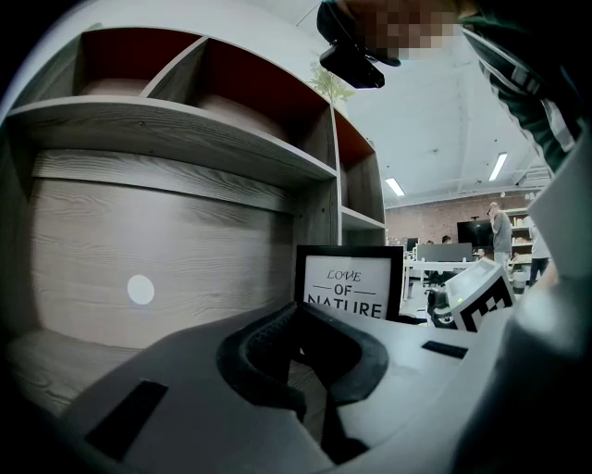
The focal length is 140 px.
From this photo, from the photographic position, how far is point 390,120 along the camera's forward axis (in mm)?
1693

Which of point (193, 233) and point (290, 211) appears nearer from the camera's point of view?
point (193, 233)

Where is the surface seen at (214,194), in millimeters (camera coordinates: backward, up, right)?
(-227, 73, -148)

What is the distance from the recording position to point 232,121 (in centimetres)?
13.0

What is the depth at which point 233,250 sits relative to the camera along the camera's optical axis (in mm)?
256

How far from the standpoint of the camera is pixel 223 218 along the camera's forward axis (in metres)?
0.246

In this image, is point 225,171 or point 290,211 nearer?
point 225,171

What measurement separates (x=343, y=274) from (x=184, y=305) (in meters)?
0.272

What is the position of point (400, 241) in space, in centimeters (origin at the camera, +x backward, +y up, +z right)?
(-224.5, -11.0, 195.2)

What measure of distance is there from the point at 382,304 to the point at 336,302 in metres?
0.063

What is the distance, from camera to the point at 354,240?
0.479 m

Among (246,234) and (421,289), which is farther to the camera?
(421,289)

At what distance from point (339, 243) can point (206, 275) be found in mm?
244

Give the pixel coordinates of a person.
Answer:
[498, 231]

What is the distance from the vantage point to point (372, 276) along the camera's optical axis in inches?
6.56

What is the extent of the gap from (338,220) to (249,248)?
0.181 m

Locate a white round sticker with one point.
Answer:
[141, 289]

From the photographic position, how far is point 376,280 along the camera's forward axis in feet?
0.534

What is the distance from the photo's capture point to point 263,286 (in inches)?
11.34
